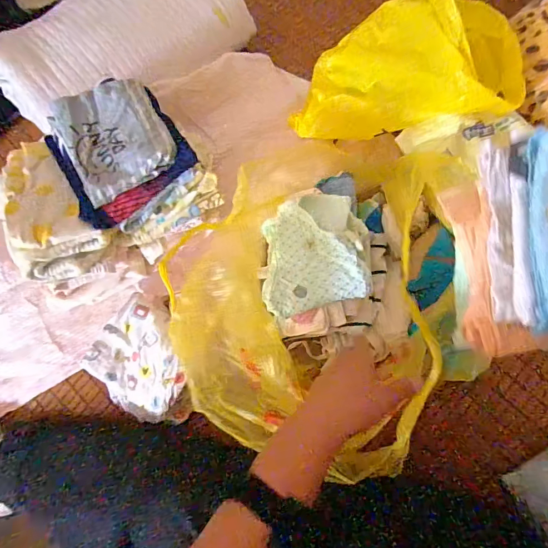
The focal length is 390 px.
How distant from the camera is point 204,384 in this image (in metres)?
0.391

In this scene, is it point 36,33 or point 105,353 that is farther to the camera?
point 36,33

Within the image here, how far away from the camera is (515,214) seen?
0.973ft

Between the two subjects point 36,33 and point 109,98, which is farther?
point 36,33

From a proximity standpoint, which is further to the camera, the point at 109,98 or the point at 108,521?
the point at 108,521

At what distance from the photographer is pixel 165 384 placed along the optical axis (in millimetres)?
518

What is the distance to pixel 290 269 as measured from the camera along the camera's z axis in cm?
48.4

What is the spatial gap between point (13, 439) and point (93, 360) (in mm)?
195

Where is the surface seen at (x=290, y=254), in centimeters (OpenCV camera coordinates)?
(2.2, -2.4, 48.7)

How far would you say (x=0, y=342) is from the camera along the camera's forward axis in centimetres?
64.8

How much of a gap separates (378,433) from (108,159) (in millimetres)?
480

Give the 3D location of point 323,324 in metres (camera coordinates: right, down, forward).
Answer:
(0.066, 0.066, 0.510)

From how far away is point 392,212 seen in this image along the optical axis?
0.546m

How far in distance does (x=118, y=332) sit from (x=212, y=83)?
462 mm

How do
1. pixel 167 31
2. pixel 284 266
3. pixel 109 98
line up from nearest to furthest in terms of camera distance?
pixel 284 266, pixel 109 98, pixel 167 31

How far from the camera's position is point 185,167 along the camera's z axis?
523mm

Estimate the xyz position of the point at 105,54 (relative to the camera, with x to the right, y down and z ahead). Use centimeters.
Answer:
(-27.4, -36.0, 65.6)

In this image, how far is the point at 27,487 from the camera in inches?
23.25

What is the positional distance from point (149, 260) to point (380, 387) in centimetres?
38.0

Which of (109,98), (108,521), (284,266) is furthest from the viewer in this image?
(108,521)

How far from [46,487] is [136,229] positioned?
41.0 centimetres

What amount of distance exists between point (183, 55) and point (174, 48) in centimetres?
2.0

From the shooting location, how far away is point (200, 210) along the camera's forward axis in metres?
0.571
